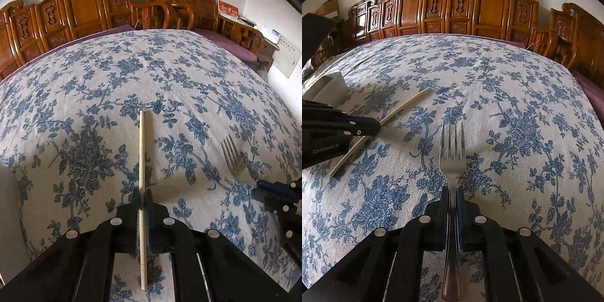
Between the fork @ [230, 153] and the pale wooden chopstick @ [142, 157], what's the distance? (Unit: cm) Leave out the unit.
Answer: 10.4
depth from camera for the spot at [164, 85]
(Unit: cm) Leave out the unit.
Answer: 20.2
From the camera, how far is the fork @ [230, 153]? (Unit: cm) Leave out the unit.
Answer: 15.1
